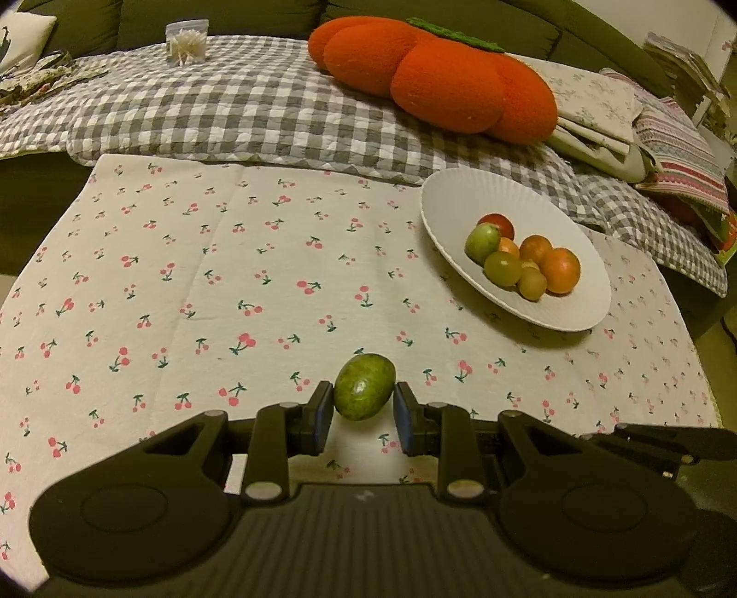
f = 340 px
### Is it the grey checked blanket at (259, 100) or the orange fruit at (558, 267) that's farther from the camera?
the grey checked blanket

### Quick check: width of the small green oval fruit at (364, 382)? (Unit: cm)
around 2.5 cm

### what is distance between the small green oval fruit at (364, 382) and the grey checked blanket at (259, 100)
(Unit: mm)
around 333 mm

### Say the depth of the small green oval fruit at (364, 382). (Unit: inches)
around 5.7 in

